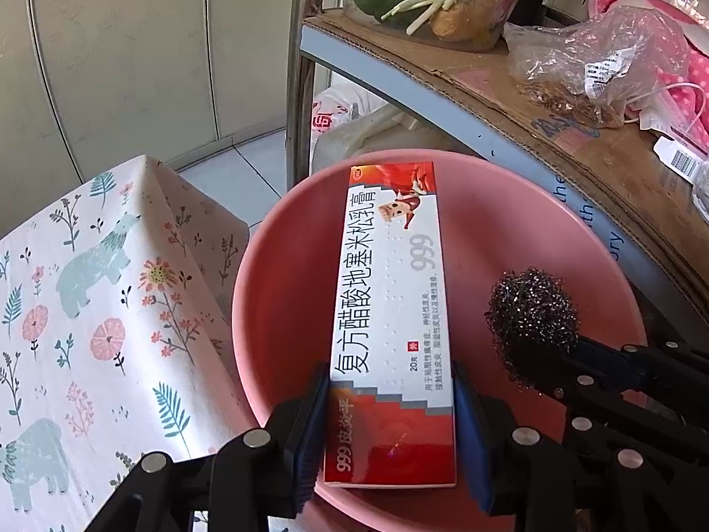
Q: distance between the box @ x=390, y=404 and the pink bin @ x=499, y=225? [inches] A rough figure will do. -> 7 in
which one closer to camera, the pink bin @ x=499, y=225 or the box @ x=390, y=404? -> the box
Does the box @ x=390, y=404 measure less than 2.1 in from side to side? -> yes
